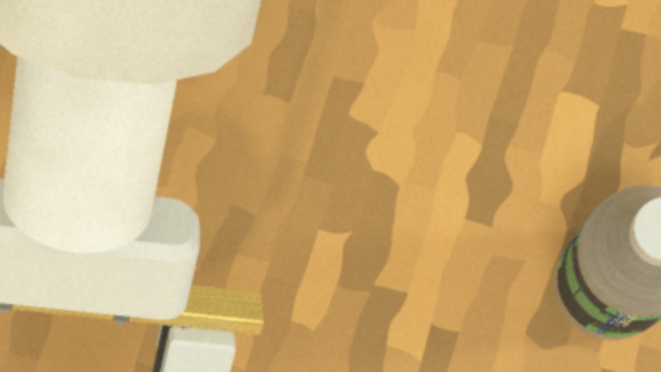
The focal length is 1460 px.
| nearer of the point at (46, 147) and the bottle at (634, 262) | The point at (46, 147). |
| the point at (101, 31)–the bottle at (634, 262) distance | 425 millimeters. |
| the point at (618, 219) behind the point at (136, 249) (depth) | 306 millimeters. |
